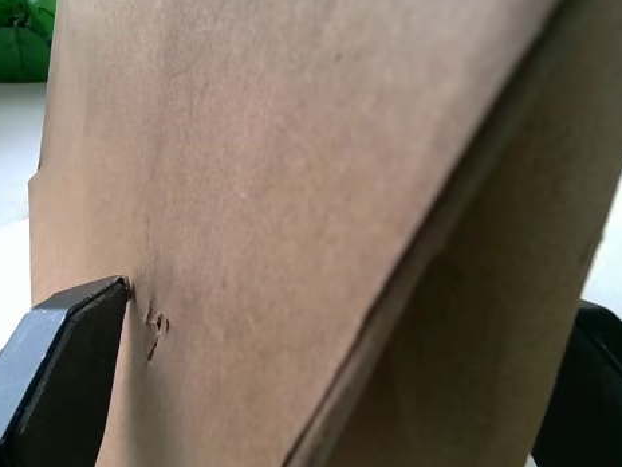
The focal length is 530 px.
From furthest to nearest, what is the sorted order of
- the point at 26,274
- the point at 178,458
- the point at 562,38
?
the point at 26,274, the point at 178,458, the point at 562,38

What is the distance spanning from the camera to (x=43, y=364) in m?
0.06

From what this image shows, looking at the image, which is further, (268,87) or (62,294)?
(62,294)

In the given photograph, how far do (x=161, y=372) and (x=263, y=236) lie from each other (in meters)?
0.04

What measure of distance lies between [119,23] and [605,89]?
9.9 centimetres

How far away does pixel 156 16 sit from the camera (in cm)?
9.7

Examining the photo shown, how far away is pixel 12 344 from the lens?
67 mm

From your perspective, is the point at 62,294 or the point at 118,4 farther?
the point at 118,4

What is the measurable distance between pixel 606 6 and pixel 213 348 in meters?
0.06

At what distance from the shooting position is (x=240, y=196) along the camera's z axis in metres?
0.07

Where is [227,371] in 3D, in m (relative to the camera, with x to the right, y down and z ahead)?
(-0.011, 0.018, 0.066)

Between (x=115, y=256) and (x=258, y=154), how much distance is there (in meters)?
0.06

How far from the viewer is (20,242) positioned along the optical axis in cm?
21.0

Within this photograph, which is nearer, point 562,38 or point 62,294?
point 562,38

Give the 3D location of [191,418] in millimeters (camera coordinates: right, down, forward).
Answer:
(-18, 27, 75)

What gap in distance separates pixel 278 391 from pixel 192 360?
0.02 metres

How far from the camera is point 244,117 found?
2.63 inches

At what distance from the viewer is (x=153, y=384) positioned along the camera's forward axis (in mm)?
89

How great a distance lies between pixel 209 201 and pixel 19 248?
0.552 feet

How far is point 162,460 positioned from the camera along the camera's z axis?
84mm

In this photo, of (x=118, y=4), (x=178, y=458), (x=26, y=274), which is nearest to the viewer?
(x=178, y=458)

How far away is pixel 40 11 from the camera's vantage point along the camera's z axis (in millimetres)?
320

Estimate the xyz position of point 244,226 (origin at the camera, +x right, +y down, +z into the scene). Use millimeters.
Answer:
(-8, -1, 65)
